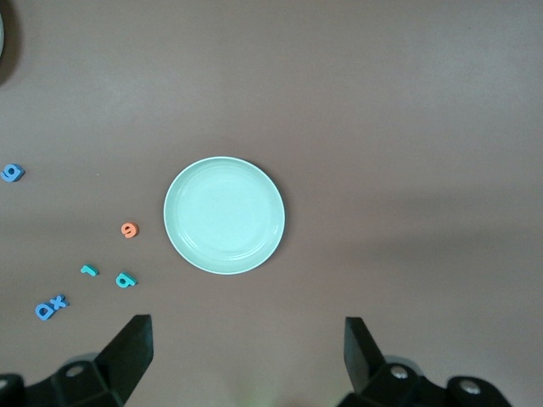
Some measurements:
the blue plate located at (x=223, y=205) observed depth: 21.7 inches
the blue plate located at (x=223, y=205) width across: 7.8 inches
